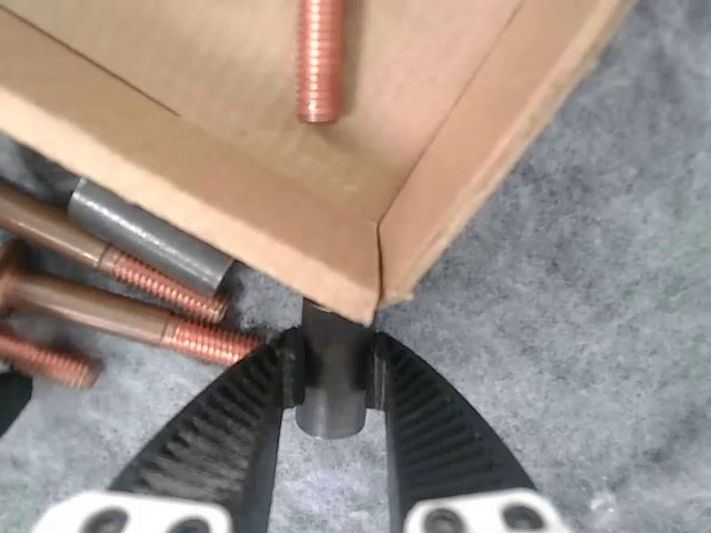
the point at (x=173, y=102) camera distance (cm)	11.5
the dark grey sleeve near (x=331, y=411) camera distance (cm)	12.3
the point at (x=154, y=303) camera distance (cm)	13.3
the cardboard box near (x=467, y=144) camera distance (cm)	9.2
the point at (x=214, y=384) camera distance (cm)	10.3
